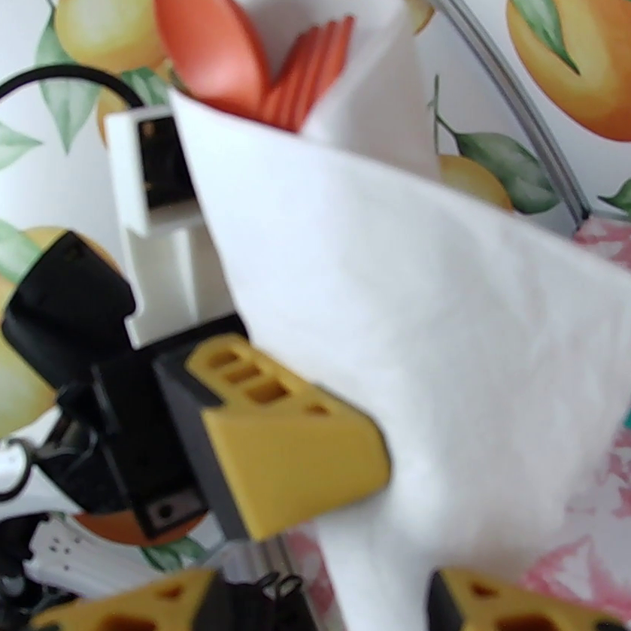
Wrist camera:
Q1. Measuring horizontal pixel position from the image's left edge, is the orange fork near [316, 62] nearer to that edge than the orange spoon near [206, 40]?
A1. no

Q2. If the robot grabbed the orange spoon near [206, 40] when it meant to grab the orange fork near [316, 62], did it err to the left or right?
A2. left

